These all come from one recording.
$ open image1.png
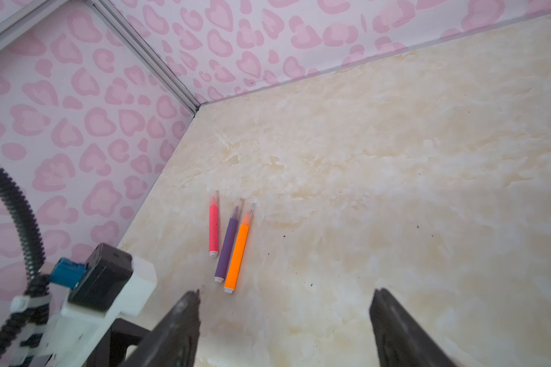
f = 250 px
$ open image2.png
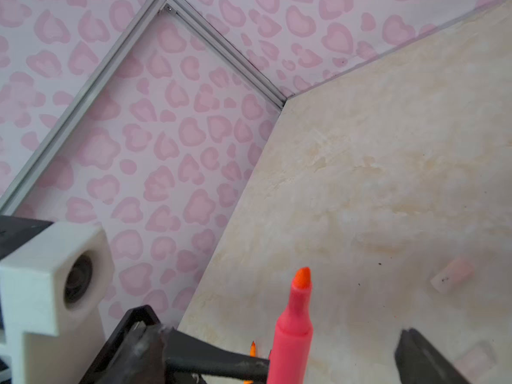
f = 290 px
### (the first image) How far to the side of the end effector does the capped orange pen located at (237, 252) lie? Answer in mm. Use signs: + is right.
-69

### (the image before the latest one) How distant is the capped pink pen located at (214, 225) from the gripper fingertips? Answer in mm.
384

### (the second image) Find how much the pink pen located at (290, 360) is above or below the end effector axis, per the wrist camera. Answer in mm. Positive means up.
-24

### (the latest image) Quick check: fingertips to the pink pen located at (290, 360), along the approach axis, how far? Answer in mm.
11

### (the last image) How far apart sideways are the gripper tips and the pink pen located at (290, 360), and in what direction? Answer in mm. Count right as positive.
6

